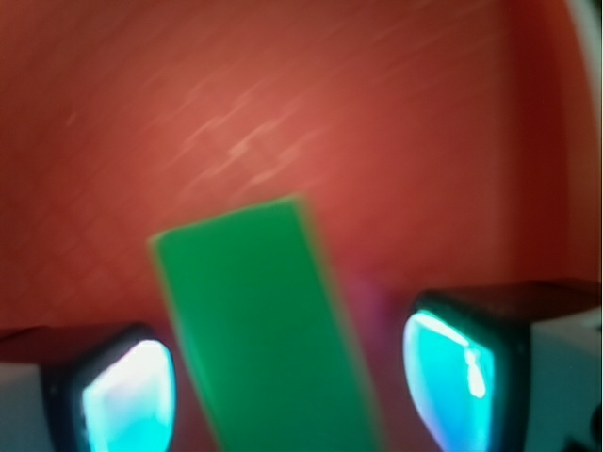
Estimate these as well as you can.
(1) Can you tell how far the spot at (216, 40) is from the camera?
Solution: Approximately 3.1 inches.
